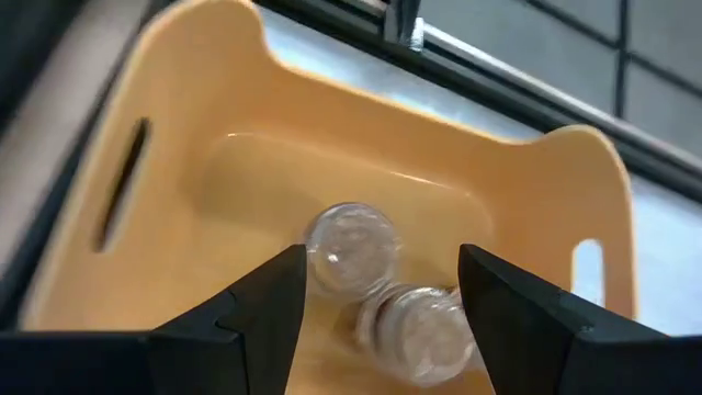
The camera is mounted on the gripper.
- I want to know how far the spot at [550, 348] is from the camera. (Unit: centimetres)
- The spot at [550, 348] sits about 6.4 centimetres away.
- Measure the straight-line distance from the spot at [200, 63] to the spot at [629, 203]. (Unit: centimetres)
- It's about 19.4 centimetres.
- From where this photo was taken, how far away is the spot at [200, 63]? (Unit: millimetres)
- Somewhere near 134 millimetres.
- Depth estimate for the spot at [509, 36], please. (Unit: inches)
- That's 54.5 inches.
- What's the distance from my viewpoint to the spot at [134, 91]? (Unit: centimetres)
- Estimated at 10.6 centimetres.
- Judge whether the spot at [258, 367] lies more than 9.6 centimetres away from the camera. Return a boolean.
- false
